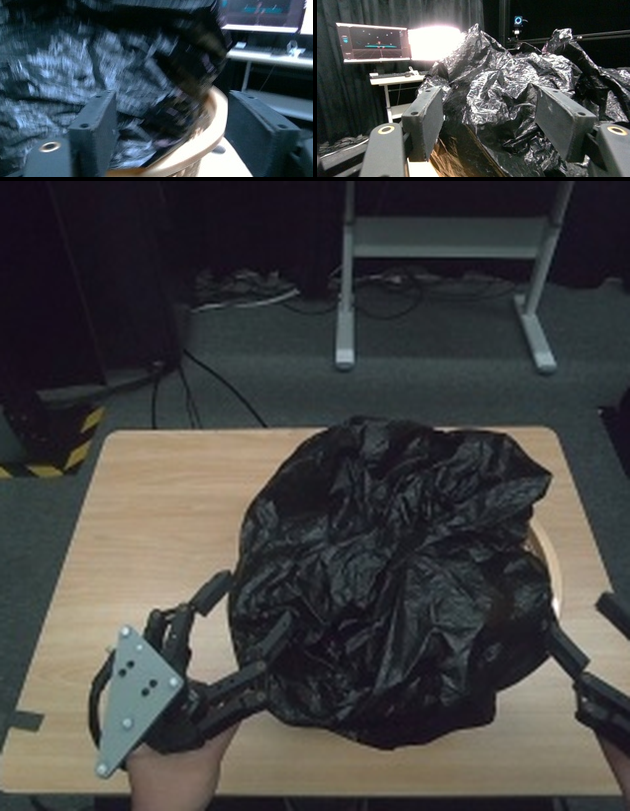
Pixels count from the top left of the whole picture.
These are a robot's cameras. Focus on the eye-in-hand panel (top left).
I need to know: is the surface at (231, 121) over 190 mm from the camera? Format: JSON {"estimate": false}
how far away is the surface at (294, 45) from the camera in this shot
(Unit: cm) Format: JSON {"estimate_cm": 164.0}
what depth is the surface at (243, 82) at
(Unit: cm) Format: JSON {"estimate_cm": 193.6}
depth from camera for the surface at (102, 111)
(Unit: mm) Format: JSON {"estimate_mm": 84}
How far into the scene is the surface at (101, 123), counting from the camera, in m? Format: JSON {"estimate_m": 0.079}
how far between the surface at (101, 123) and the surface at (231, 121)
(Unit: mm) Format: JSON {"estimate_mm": 64}
